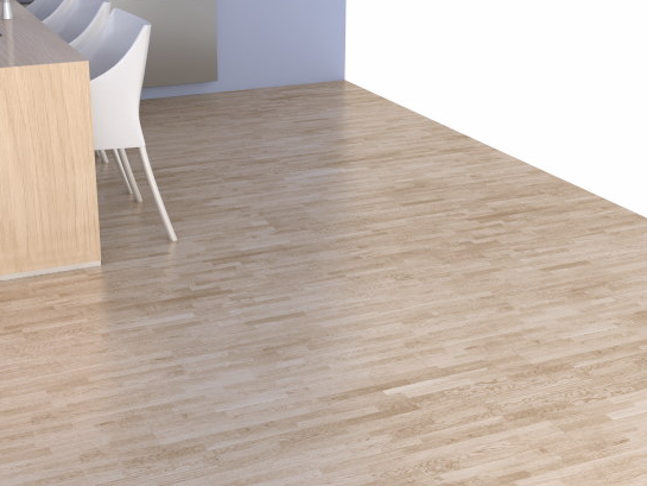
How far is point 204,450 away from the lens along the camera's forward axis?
8.39 feet

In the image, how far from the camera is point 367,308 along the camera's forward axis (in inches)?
131

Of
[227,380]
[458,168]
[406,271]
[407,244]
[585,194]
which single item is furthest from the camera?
[458,168]

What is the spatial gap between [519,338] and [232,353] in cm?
85

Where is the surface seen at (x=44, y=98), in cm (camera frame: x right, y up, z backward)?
(-90, 47, -335)

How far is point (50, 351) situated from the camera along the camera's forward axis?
3.03m

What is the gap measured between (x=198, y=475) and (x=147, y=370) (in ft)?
1.79

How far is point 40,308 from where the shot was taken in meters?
3.30

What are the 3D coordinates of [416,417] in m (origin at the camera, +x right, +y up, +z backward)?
(0.23, -0.44, -2.72)

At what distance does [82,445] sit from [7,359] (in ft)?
1.75

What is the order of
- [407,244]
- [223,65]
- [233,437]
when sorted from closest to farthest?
1. [233,437]
2. [407,244]
3. [223,65]

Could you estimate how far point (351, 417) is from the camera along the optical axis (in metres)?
2.71

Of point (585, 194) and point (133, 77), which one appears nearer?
point (133, 77)

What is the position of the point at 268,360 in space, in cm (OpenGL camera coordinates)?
(-16, -33, -299)

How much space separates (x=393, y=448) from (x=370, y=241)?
1.38 metres

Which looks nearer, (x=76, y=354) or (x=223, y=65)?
(x=76, y=354)

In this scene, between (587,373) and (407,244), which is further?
(407,244)

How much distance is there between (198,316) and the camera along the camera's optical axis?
3256mm

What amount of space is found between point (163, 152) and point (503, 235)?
177 cm

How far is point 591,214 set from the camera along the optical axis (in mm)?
4166

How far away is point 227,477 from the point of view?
8.06ft

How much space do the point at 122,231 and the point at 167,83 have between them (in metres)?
2.10

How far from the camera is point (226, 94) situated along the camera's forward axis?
603cm
